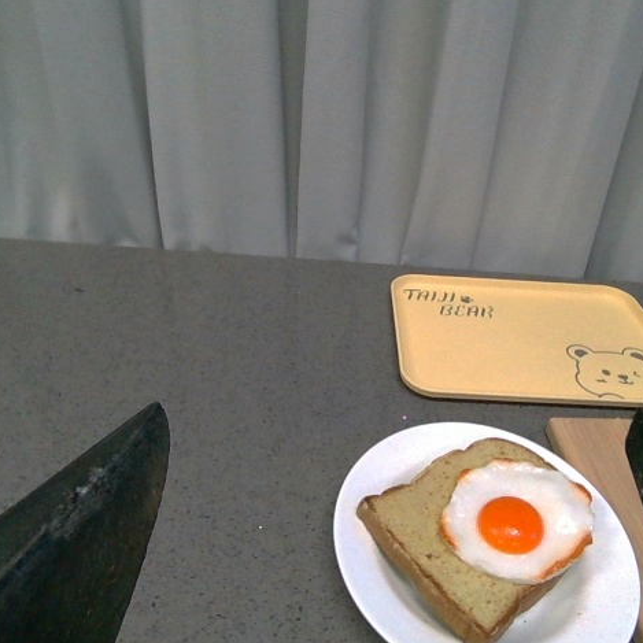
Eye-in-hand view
To bring the tool in line with the plate at (592, 606), nudge it right.
Counting only the direction the gripper points, the plate at (592, 606) is ahead of the jaw tips by 4.9 inches.
The gripper's vertical error to the plate at (592, 606), expressed in its own frame, is 9.8 inches down.
